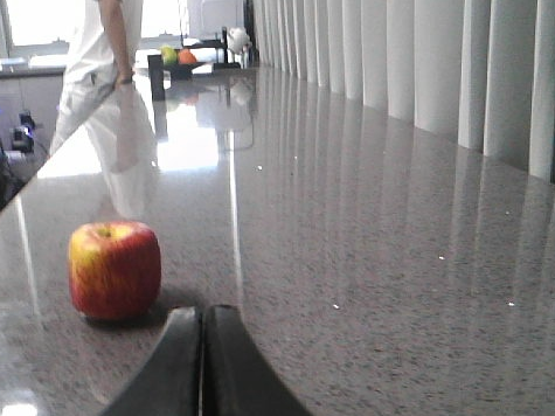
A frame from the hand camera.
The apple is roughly 65 millimetres across.
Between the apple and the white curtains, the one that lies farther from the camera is the white curtains.
